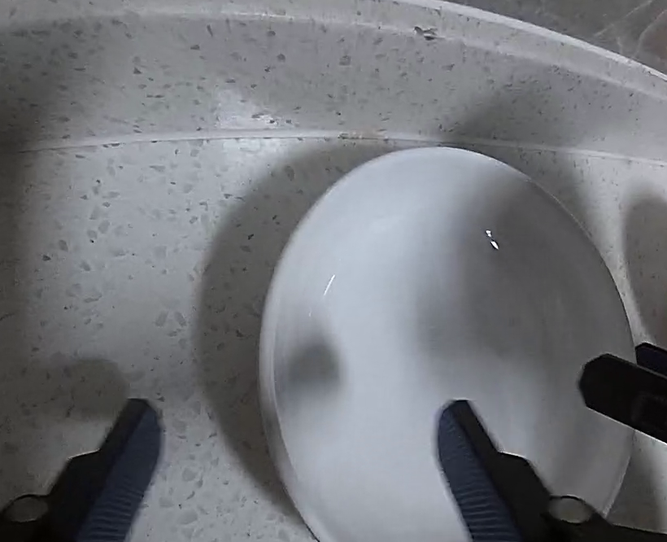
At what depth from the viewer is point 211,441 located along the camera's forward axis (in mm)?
183

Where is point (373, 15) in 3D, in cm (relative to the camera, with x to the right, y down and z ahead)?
(1.7, -10.2, 18.3)

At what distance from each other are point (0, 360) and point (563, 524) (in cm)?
19.2

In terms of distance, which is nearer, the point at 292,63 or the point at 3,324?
the point at 3,324

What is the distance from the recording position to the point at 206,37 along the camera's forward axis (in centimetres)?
17.0

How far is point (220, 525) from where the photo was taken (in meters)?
0.17

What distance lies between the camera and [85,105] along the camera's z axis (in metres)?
0.18

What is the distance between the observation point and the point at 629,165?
0.35 metres

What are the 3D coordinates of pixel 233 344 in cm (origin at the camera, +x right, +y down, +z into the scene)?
(-4.1, 3.0, 20.0)

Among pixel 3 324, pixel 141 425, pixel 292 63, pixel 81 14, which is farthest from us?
pixel 292 63

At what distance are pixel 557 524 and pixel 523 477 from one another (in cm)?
1.5

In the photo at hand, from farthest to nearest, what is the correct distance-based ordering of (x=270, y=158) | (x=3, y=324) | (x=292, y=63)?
(x=270, y=158) → (x=292, y=63) → (x=3, y=324)

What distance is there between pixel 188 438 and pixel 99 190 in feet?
0.36

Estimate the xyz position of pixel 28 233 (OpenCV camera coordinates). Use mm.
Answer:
(-126, -16, 182)

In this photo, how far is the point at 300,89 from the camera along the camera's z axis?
21.3 cm

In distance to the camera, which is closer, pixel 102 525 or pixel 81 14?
pixel 102 525

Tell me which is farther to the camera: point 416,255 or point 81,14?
point 416,255

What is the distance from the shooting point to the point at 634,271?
1.003 ft

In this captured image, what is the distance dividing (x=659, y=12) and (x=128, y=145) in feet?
0.96

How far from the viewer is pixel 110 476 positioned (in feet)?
0.27

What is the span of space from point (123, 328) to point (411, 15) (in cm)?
17.4

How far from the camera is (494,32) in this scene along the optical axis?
0.682 ft

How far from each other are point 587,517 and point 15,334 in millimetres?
196
